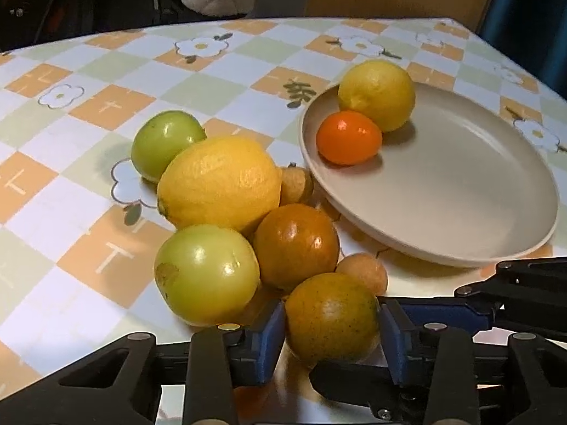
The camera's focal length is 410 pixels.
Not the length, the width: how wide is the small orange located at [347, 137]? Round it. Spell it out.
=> four centimetres
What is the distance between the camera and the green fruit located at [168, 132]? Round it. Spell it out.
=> twenty-two centimetres
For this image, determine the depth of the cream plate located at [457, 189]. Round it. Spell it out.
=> twenty-nine centimetres
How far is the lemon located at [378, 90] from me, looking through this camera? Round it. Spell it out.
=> twenty-eight centimetres
